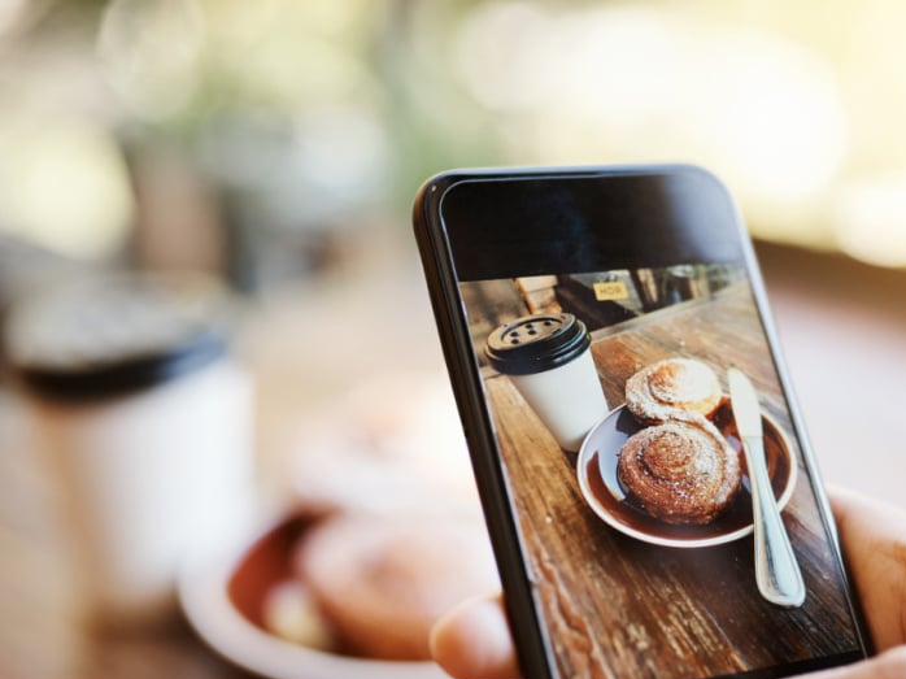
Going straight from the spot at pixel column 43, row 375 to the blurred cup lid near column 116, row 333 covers 0.044 m.
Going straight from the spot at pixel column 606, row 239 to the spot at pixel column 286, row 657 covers 0.190 m.
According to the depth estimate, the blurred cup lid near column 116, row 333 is 0.591 m from the camera.
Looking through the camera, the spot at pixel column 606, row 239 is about 0.446 m away.
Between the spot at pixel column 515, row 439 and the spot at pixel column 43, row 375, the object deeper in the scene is the spot at pixel column 43, row 375.
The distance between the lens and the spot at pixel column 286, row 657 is 0.532 m.
